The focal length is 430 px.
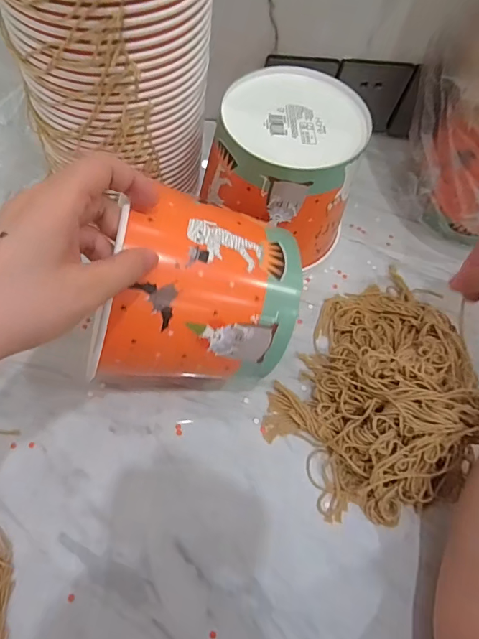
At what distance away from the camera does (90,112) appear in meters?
0.32

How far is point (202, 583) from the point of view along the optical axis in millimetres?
340

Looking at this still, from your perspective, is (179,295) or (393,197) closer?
(179,295)

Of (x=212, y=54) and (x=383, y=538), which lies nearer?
(x=383, y=538)

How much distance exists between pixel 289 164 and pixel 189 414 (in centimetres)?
23.3

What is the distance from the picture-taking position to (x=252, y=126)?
0.37 meters

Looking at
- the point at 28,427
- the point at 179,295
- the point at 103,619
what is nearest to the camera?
the point at 179,295

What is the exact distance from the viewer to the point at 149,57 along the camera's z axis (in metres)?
0.30

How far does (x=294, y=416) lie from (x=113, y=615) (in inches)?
8.16

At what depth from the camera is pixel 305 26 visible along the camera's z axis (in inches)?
18.18

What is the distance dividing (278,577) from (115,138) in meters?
0.38

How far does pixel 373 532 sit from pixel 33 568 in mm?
270

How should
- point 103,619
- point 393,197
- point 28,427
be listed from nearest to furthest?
1. point 103,619
2. point 28,427
3. point 393,197

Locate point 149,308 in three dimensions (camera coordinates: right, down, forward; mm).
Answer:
(-59, -8, 275)

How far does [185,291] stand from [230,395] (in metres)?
0.15

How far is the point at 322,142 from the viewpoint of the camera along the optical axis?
375mm

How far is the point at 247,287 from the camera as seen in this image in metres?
0.30

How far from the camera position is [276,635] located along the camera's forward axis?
334 millimetres

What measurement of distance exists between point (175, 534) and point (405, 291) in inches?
12.64

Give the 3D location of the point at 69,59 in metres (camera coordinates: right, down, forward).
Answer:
(-0.119, -0.182, 0.283)

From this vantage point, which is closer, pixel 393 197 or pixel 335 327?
pixel 335 327

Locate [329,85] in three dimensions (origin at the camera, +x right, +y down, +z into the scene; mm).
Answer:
(82, -218, 401)

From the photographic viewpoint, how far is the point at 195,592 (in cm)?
33.7
